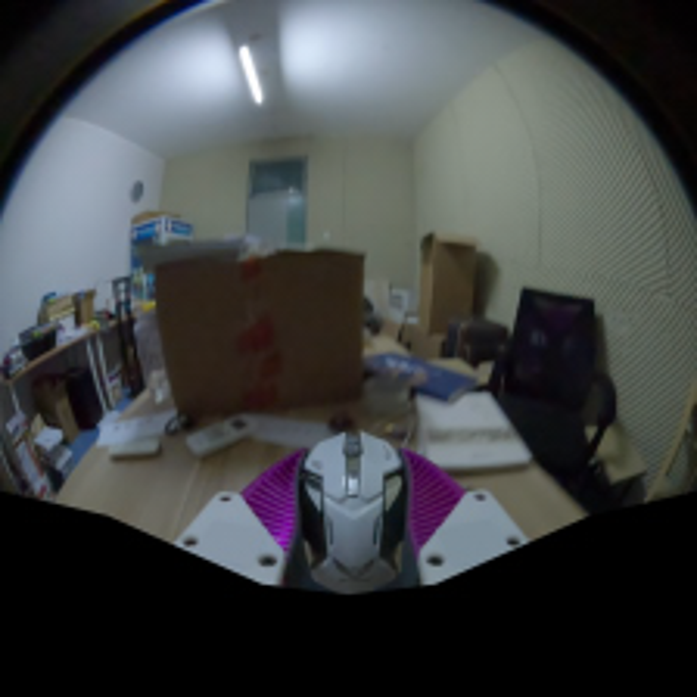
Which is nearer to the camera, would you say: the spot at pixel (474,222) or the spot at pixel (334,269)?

The spot at pixel (334,269).

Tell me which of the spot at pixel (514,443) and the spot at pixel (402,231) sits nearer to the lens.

The spot at pixel (514,443).

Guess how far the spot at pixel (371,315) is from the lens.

Around 1.21m.

